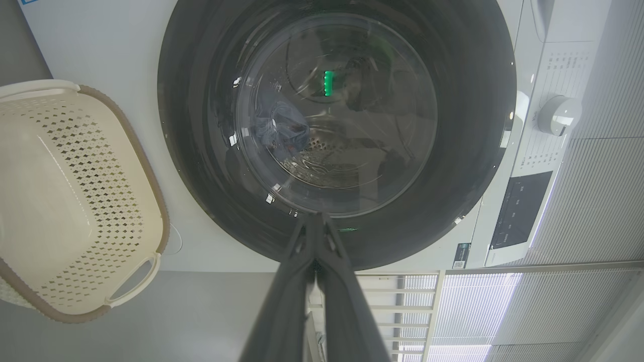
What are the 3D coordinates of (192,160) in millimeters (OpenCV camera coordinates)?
(-195, -48, 362)

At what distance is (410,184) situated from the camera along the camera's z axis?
38.5cm

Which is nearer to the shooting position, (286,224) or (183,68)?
(183,68)

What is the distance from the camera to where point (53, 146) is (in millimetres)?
376

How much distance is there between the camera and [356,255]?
0.420 m

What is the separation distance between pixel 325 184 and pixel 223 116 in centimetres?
19.1

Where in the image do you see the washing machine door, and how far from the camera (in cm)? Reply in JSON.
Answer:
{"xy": [337, 60], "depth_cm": 34.5}

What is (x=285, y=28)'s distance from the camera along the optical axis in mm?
329

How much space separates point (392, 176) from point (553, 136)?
248 millimetres

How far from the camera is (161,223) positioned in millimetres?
445

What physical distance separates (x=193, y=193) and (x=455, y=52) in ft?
1.368

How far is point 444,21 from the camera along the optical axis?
285 millimetres

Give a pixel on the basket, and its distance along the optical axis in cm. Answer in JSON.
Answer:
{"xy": [146, 166], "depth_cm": 41.4}

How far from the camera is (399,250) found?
0.407 metres

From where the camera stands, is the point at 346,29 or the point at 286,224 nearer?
the point at 346,29

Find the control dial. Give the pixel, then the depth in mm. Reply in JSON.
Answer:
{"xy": [559, 114], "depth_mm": 329}

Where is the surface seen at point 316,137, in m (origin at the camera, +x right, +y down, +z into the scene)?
(-0.012, -0.089, 0.395)

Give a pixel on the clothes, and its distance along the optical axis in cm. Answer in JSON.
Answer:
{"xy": [281, 128], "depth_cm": 38.9}

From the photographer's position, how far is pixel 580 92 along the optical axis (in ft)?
1.069

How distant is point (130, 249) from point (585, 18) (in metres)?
0.758
